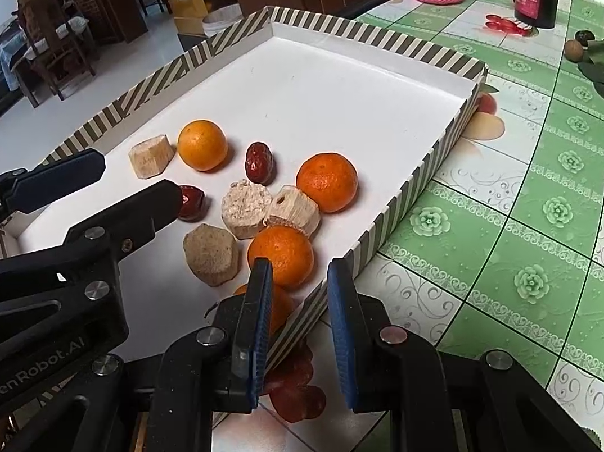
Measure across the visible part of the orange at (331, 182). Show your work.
Real size ≈ 3.2 cm
Edges: (308, 159), (350, 202)
Size in pixels = √((350 − 308)² + (202 − 159)²) = 60 px
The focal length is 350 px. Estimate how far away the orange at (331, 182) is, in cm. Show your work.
Distance = focal length × real size ÷ size in pixels = 350 × 3.2 ÷ 60 = 18.7 cm
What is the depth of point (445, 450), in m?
0.042
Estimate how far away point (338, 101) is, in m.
0.255
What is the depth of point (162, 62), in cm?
241.1
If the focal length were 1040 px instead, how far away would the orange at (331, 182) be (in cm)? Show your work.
Distance = focal length × real size ÷ size in pixels = 1040 × 3.2 ÷ 60 = 55.5 cm
